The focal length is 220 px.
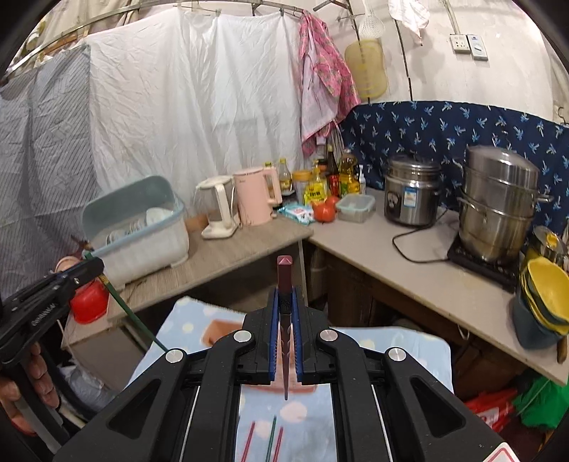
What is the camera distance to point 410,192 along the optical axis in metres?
0.716

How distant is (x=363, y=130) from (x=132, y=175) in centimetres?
118.9

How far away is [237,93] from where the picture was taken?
2.829 feet

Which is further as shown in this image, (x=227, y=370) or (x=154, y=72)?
(x=154, y=72)

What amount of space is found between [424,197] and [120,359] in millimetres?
1335

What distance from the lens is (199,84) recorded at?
2.386 feet

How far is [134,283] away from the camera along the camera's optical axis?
642 mm

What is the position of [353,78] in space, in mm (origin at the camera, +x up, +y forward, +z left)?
(971, 1027, -406)

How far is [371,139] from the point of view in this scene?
1.079 metres

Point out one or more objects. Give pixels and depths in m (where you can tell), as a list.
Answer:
- pink garment [324,75]: 0.935 m
- lidded dish-drainer box [139,227]
- clear food container [356,208]
- stacked steamer pot [498,206]
- steel rice cooker [413,192]: 0.709 m
- L-shaped counter [228,256]: 0.741 m

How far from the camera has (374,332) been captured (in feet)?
1.408

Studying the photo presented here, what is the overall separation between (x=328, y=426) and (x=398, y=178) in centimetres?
80.7

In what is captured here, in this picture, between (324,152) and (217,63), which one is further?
(324,152)

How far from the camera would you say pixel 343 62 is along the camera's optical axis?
92.3cm

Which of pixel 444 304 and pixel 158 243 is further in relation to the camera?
pixel 158 243

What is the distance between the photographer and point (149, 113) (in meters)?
0.651

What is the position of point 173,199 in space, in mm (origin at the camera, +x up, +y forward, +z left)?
(145, 728, 414)

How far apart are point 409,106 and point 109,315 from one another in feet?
4.799
